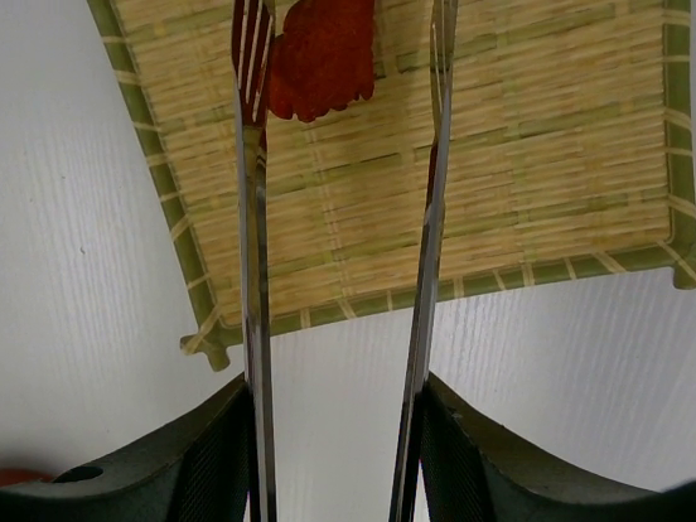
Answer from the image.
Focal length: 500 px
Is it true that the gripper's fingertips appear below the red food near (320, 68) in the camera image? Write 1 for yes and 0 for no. 1
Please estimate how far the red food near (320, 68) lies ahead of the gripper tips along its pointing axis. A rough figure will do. Approx. 9 cm
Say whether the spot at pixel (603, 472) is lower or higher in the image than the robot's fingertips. Lower
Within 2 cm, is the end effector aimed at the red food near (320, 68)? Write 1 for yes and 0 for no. 0
